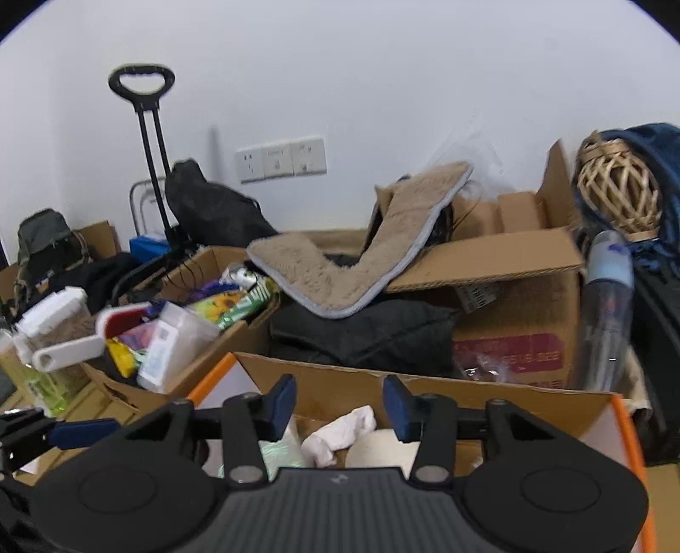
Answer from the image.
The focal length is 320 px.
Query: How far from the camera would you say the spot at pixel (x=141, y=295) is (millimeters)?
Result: Around 471 millimeters.
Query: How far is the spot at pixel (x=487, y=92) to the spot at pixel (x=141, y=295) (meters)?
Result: Around 0.773 meters.
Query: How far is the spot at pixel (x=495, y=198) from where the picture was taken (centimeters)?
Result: Around 53.8 centimeters.
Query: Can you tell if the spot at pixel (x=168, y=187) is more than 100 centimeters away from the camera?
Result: No.
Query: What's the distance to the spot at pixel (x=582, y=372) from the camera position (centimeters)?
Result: Around 26.8 centimeters.
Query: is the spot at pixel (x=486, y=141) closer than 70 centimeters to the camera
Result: Yes.
